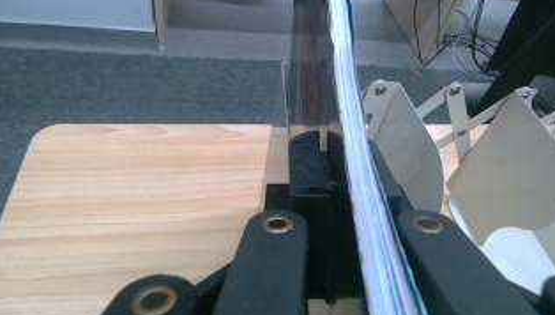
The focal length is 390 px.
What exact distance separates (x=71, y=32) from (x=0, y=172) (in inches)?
25.23

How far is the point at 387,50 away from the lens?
1.763 metres

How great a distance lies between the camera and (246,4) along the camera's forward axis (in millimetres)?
1856

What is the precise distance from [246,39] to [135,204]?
1409mm

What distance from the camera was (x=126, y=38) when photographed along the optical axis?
1495 millimetres

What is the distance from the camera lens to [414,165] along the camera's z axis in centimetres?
27.2

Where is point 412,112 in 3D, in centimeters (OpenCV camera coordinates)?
(9.7, -3.2, 27.0)

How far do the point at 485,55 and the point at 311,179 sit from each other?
2038 mm

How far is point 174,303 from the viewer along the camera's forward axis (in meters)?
0.059

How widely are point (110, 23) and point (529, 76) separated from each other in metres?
1.618

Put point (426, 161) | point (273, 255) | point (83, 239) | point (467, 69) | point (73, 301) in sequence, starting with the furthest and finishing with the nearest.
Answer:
point (467, 69) > point (83, 239) > point (73, 301) > point (426, 161) > point (273, 255)

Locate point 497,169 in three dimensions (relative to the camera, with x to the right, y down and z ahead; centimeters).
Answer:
(19.6, 1.0, 33.4)

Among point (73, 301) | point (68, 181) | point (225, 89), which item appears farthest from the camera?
point (225, 89)

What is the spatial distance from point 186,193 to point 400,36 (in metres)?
1.762

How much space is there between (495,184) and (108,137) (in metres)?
0.384

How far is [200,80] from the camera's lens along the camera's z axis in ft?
4.751

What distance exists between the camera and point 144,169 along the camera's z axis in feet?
1.281

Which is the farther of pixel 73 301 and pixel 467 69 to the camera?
pixel 467 69

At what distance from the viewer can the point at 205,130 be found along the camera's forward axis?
0.437 m

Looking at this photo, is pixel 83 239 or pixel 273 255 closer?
pixel 273 255

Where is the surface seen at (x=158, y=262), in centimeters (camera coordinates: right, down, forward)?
(-10.0, 8.8, 33.0)

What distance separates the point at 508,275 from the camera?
0.368 meters

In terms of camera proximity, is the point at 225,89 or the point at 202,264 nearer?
the point at 202,264
